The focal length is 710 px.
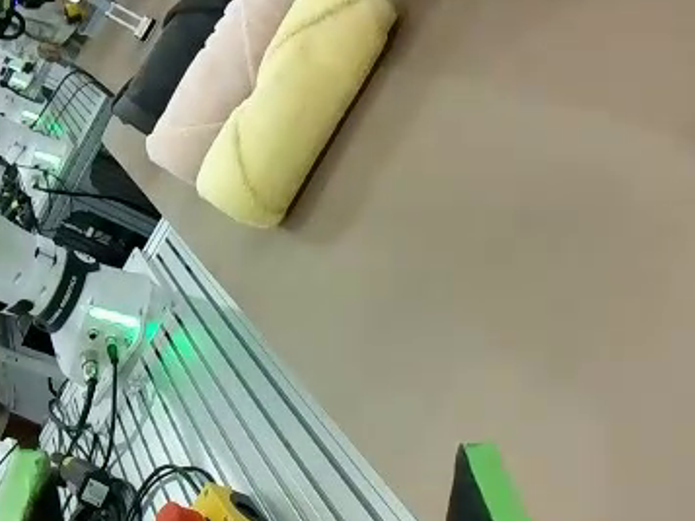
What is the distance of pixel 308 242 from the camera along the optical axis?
20.60 inches

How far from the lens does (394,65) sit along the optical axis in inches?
20.96

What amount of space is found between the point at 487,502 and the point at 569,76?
0.33m

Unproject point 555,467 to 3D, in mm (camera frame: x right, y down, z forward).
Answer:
(96, 92, 304)

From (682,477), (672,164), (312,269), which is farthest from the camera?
(312,269)

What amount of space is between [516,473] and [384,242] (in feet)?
0.61

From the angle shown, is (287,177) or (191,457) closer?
(287,177)

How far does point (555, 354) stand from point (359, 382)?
0.439ft

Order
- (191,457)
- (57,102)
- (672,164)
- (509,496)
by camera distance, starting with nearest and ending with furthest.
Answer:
(509,496), (672,164), (191,457), (57,102)

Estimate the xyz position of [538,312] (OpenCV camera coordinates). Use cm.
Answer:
(9.6, 2.5, 34.7)

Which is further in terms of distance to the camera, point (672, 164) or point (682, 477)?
point (672, 164)

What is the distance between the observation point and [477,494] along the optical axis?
121 millimetres

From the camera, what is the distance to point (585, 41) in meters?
0.39

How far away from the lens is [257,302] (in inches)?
21.34

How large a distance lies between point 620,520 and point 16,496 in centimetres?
24.6

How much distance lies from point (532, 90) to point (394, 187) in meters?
0.12

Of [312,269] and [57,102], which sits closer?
[312,269]

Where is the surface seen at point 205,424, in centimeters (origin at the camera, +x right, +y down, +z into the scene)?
(-16.3, 19.1, 79.6)

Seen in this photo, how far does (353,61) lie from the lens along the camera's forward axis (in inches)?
20.58

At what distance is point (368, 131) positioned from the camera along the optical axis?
20.52 inches

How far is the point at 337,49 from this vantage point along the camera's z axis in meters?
0.52

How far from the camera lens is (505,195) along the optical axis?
0.40 metres

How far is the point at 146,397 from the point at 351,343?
570 millimetres
